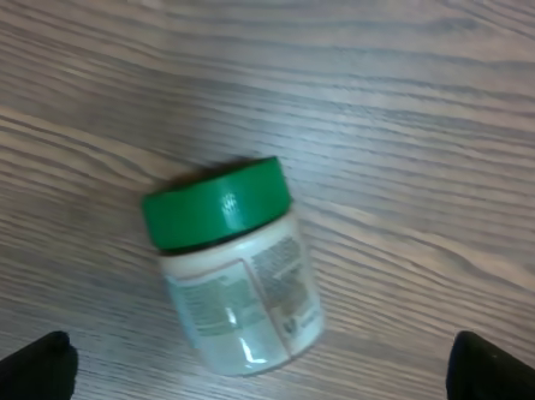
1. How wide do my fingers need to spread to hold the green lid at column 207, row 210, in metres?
0.023 m
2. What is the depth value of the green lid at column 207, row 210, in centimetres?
15.4 cm
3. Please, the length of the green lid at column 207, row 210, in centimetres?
6.3 cm
